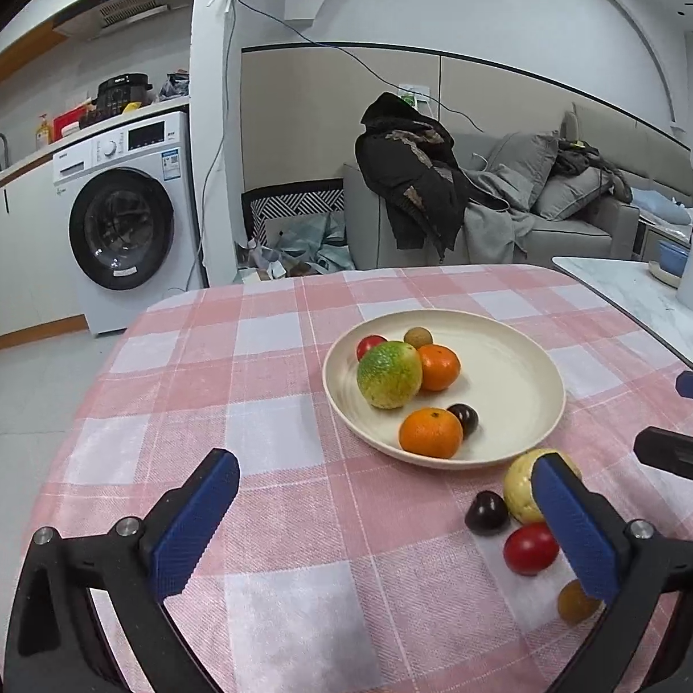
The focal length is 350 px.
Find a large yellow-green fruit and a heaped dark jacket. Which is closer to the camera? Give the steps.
Large yellow-green fruit: pixel (388, 375), depth ≈ 24.1 cm
Heaped dark jacket: pixel (404, 151), depth ≈ 98.2 cm
Compare the depths: 24.1 < 98.2
Closer: large yellow-green fruit
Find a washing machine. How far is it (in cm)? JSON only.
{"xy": [123, 182], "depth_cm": 88.1}
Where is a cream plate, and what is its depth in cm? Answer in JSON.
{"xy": [512, 382], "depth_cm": 29.8}
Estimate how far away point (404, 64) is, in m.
1.349
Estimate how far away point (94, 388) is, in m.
0.269
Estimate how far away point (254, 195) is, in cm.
154.0
